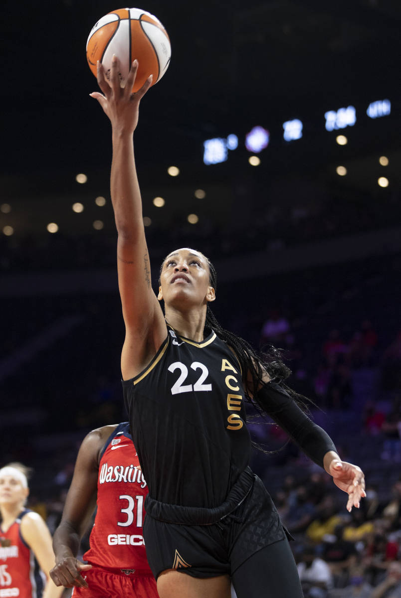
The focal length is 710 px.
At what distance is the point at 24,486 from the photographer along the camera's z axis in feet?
17.3

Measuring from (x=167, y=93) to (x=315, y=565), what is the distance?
1356cm

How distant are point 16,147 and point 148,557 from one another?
2007cm

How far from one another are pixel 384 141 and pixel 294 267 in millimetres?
4171

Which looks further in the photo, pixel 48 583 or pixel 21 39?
pixel 21 39

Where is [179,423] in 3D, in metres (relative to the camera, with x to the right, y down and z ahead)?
(-0.08, 0.47, 2.68)

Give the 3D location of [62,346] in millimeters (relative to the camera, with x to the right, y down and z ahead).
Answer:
(-4203, 1431, 21641)

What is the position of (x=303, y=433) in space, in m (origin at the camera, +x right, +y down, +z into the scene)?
(0.45, 0.59, 3.10)

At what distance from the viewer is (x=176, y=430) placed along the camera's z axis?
2.67m

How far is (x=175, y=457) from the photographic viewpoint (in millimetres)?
2660

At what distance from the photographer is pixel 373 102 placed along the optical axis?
17172 mm

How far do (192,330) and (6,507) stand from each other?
113 inches

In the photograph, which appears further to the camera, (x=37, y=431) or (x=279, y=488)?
(x=37, y=431)

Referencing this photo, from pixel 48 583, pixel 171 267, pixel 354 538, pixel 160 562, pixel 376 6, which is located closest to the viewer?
pixel 160 562

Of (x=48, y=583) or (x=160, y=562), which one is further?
(x=48, y=583)

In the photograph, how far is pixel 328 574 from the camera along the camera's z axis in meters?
8.41

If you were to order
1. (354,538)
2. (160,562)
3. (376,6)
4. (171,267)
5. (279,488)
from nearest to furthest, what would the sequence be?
(160,562), (171,267), (354,538), (279,488), (376,6)

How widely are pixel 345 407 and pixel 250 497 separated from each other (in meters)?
12.3

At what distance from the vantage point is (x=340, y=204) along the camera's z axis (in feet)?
65.8

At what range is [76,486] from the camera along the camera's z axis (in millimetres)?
3582

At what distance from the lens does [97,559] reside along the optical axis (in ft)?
11.1

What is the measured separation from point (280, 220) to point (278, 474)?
31.2 feet

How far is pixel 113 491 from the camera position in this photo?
345 cm
